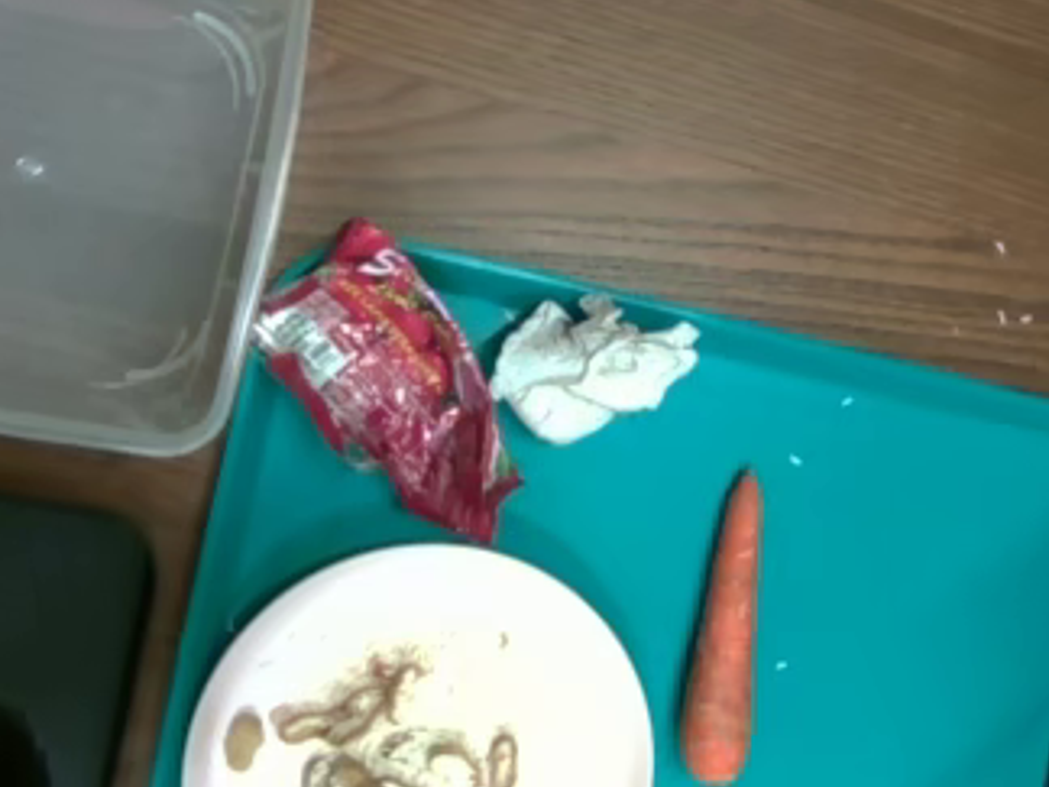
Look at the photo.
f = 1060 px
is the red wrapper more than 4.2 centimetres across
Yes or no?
Yes.
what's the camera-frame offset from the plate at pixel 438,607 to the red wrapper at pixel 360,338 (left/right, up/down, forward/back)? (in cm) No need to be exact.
Left: 3 centimetres; up: 11 centimetres; back: 2 centimetres.
